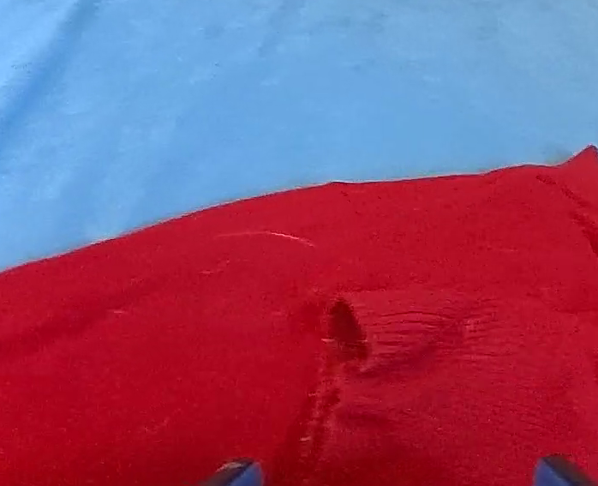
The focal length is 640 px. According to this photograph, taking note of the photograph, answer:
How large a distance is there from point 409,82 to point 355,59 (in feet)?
0.111

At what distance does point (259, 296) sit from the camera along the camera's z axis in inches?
7.90

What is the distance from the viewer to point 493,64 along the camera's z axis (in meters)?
0.350

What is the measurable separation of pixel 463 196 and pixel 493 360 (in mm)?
90

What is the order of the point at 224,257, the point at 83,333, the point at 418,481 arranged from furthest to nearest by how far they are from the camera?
the point at 224,257 > the point at 83,333 > the point at 418,481

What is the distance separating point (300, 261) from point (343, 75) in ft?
0.471

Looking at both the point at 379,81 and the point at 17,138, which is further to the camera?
the point at 379,81

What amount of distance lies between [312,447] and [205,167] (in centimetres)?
13.4

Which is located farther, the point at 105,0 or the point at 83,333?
the point at 105,0

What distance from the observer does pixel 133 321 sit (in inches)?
7.45

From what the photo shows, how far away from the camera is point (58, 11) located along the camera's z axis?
1.182ft

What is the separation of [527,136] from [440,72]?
0.067 m

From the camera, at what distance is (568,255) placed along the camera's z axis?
0.226m

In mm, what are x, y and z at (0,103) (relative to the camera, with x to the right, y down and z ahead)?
(-148, -71, 283)

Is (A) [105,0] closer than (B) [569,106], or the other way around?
(B) [569,106]

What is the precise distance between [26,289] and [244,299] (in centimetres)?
7.4

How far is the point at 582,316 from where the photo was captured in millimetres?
198

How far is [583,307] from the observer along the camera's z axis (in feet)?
0.675

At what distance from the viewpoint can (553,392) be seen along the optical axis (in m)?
0.168

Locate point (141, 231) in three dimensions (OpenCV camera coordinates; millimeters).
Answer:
(-56, -5, 222)

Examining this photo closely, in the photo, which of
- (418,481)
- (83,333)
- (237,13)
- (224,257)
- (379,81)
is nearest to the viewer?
(418,481)

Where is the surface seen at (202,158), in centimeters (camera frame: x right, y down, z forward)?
(-4.0, -3.5, 25.9)

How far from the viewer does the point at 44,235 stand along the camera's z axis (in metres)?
0.221
